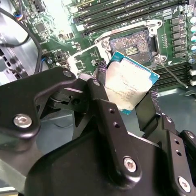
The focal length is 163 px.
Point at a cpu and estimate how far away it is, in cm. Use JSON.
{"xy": [129, 83], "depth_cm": 14.4}
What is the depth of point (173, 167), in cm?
7.2
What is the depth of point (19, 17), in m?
0.215
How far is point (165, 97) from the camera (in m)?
0.290
